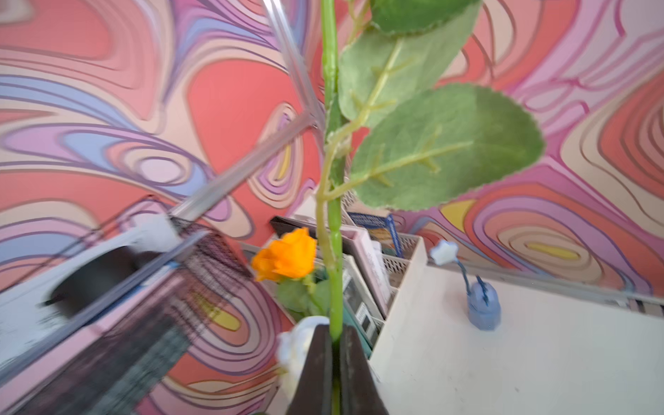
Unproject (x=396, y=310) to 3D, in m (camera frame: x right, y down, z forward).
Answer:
(0.148, 0.218, 0.537)

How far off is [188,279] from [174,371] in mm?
273

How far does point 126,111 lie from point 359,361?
0.489 meters

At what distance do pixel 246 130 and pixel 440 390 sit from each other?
2.102ft

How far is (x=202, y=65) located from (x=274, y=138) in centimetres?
18.4

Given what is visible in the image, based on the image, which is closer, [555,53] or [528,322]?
[555,53]

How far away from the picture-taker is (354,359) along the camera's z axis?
7.4 cm

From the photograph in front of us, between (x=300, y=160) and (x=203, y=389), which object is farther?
(x=300, y=160)

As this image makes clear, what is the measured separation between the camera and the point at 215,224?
19.54 inches

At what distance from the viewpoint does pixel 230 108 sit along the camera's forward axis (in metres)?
0.499

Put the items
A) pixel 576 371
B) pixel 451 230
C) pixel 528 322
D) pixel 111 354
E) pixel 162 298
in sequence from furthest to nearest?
pixel 451 230, pixel 528 322, pixel 576 371, pixel 162 298, pixel 111 354

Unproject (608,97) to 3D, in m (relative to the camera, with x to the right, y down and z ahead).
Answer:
(0.408, -0.152, 0.341)

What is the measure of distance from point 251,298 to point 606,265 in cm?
77.4

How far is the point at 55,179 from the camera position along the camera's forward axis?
0.325m

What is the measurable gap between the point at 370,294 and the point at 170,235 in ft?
1.251

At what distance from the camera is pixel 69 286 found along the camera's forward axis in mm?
252

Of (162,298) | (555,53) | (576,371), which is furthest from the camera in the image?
(576,371)

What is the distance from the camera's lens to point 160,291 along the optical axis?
10.86 inches

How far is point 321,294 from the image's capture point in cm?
33.4

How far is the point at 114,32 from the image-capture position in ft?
1.177

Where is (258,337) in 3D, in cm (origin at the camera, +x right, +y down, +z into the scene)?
(-17.9, 29.8, 58.2)

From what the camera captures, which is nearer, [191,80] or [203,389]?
[191,80]

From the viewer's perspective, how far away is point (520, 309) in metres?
0.512
